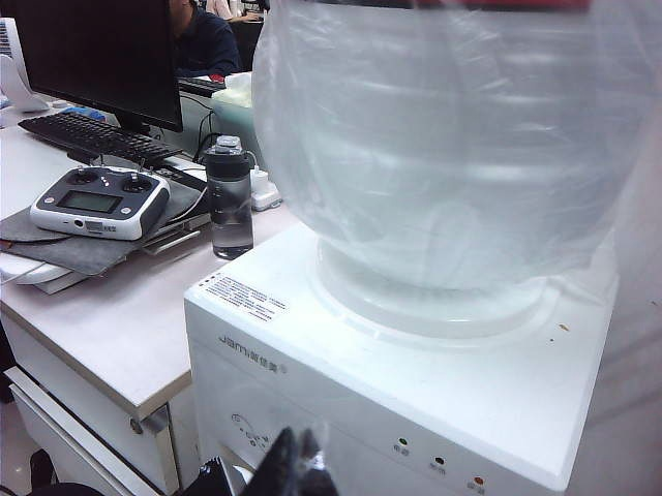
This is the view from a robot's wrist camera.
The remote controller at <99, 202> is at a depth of 0.724 m.
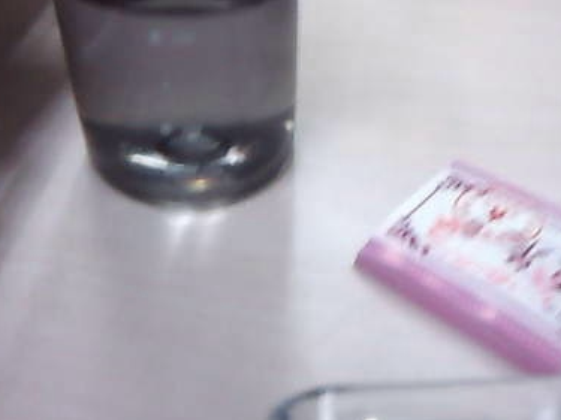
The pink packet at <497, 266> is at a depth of 0.197 m.
